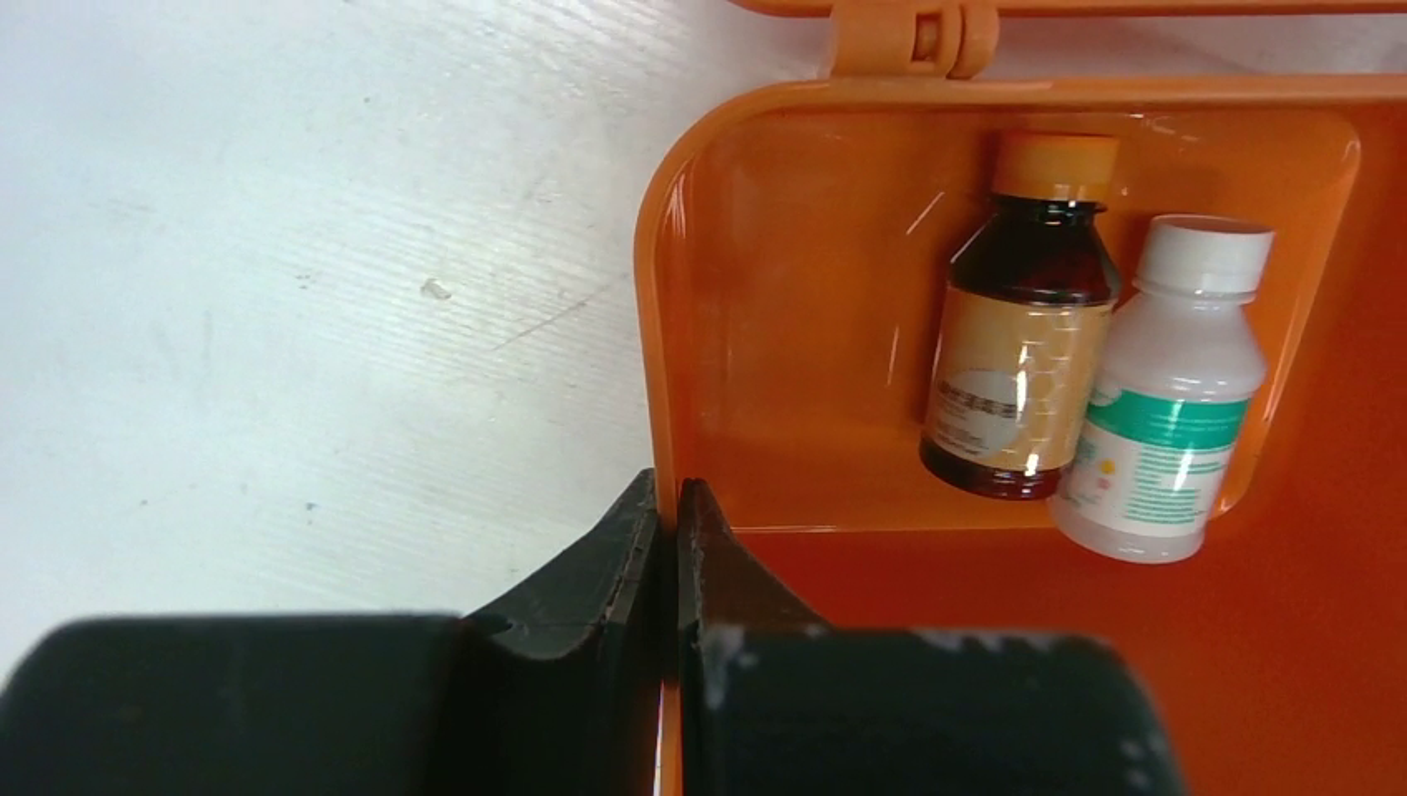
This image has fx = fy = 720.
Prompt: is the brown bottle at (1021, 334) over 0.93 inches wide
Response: Yes.

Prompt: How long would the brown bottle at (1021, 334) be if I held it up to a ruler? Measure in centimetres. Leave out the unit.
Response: 9.6

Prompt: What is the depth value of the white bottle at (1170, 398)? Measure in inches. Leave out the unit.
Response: 7.4

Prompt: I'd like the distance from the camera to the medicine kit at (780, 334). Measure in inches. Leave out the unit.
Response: 8.7

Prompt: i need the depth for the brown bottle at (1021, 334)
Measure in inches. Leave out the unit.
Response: 7.3

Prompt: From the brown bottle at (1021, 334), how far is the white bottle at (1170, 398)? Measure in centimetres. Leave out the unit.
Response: 4.4

